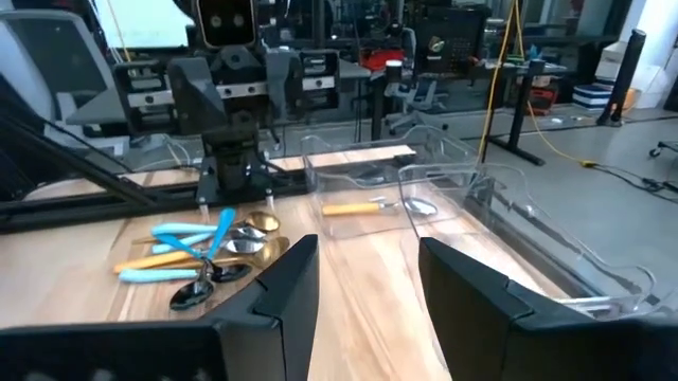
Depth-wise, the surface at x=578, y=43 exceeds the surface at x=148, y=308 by 3.5 m.
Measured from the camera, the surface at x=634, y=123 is 3.8 m away.
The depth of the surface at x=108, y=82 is 1.7 m.
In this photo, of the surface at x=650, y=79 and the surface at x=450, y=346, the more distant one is the surface at x=650, y=79.
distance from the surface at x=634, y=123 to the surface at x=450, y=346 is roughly 5.0 m
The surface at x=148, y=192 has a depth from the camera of 0.5 m.
